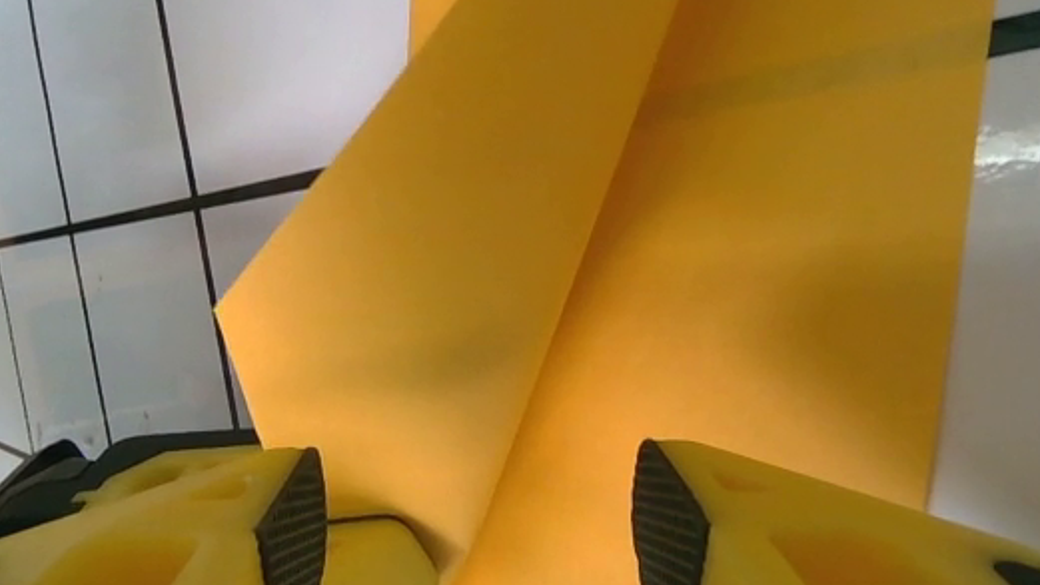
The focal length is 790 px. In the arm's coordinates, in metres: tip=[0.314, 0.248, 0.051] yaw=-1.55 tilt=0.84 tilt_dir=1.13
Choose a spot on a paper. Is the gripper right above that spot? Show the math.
Paper: at (763, 274)
Going straight down, the gripper lands at: (658, 394)
Offset right in the image ≈ 0.016 m
Offset up in the image ≈ 0.021 m
Image right, in the arm's axes = (cos(yaw), sin(yaw)) = (cos(-1.55), sin(-1.55)) = (0.021, -1.000)
Image up, in the arm's axes = (-sin(yaw), cos(yaw)) = (1.000, 0.021)
Move = offset right × image right + offset up × image up = 0.016 × (0.021, -1.000) + 0.021 × (1.000, 0.021) = (0.021, -0.016) m
Target = tip + move = (0.314, 0.248) + (0.021, -0.016) = (0.335, 0.232) m
Length of the move = √(0.021² + (-0.016)²) = 0.026 m
Lined up (within 0.02 m)? 0.026 ≥ 0.02, so no
